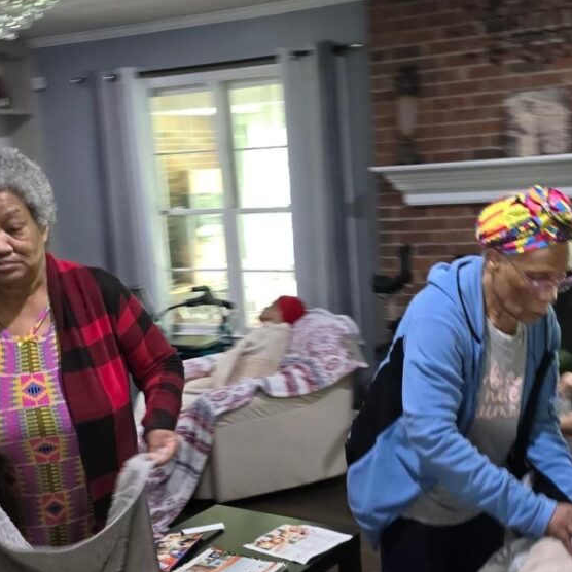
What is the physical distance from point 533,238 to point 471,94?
9.71 feet

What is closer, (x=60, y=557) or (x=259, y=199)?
(x=60, y=557)

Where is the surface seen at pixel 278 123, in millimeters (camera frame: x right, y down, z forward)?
(-40, -958, 5284)

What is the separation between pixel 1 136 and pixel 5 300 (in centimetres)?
452

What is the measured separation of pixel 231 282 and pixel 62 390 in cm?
372

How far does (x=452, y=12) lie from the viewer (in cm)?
432

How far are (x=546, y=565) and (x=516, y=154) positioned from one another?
309cm

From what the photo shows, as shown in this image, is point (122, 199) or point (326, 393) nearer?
point (326, 393)

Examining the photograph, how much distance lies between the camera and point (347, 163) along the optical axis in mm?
4886

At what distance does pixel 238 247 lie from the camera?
5486 millimetres

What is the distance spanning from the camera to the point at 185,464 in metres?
3.78

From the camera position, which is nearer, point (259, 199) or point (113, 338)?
point (113, 338)

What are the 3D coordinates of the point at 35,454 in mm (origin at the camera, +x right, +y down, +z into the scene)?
(-507, 343, 1827)

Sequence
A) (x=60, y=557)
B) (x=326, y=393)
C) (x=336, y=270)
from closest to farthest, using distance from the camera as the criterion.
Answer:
(x=60, y=557), (x=326, y=393), (x=336, y=270)

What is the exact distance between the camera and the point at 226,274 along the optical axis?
558 centimetres

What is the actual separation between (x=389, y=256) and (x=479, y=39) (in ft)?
3.95

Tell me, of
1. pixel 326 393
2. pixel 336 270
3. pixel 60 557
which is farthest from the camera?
pixel 336 270

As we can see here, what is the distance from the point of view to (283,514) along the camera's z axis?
373cm

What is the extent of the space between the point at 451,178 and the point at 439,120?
1.02 ft

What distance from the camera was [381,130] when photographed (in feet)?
15.2

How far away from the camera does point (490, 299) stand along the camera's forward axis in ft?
5.38

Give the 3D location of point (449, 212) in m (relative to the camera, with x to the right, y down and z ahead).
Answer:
(0.84, -0.38, 4.47)

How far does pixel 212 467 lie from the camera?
151 inches
